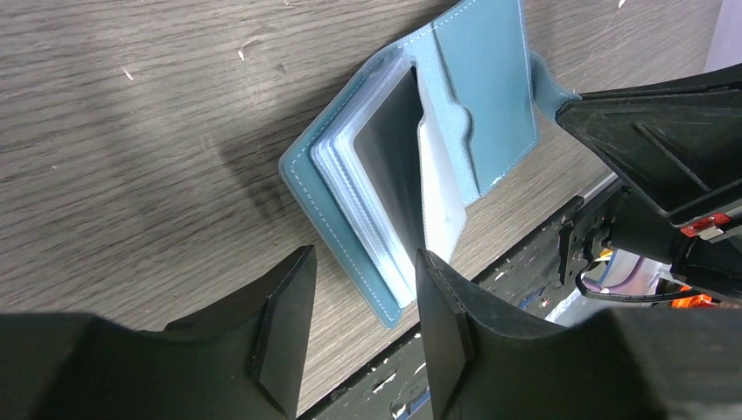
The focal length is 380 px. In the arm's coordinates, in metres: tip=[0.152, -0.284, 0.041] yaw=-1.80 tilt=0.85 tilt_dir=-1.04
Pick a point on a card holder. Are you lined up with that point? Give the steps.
Card holder: at (480, 85)
Where the gripper would land if it went straight down: (353, 252)
Error right in the picture: about 0.087 m
Error up in the picture: about 0.064 m
Picture right, in the arm's axes = (cos(yaw), sin(yaw)) = (cos(-1.80), sin(-1.80)) = (-0.227, -0.974)
Picture up, in the arm's axes = (-sin(yaw), cos(yaw)) = (0.974, -0.227)
Move = error right * picture right + error up * picture up = 0.087 * (-0.227, -0.974) + 0.064 * (0.974, -0.227) = (0.043, -0.099) m
Goal = tip + move = (0.152, -0.284) + (0.043, -0.099) = (0.195, -0.383) m
Distance to move = sqrt(0.043^2 + (-0.099)^2) = 0.108 m
Lined up (within 0.02 m)? 0.108 >= 0.02, so no
